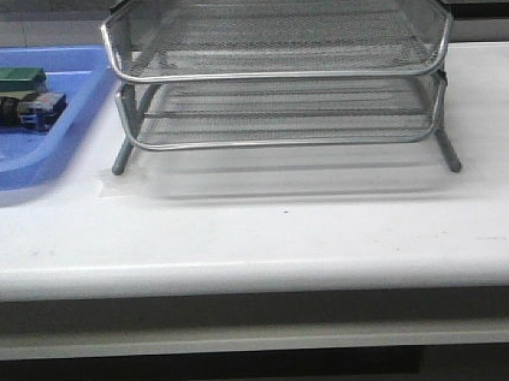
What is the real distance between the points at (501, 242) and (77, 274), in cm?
28.6
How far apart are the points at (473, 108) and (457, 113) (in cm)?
2.3
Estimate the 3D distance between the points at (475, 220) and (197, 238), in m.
0.201
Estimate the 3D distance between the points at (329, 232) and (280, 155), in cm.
12.8
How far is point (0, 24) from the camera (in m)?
0.821
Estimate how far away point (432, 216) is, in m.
0.435
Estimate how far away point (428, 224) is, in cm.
42.8
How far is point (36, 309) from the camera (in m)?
0.592
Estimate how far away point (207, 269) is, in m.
0.389
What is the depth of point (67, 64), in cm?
73.9
